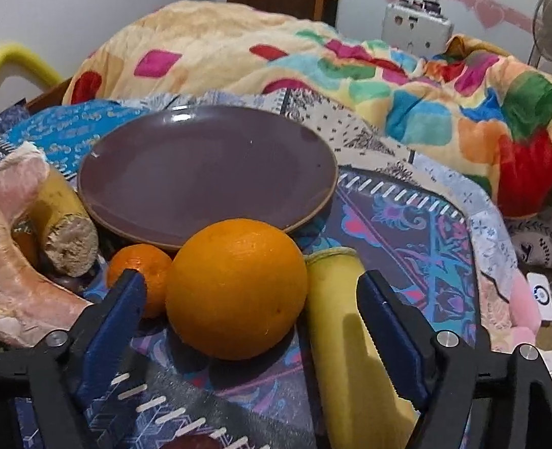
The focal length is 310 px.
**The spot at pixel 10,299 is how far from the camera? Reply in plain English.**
Measured from the camera, the spot at pixel 10,299 is 10.6 cm away.

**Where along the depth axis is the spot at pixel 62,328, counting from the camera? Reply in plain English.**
Along the camera's viewing axis, the spot at pixel 62,328 is 11.7 cm out.

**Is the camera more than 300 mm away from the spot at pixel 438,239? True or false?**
false

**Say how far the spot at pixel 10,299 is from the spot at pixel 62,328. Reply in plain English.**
The real-world distance between the spot at pixel 10,299 and the spot at pixel 62,328 is approximately 2.9 cm.

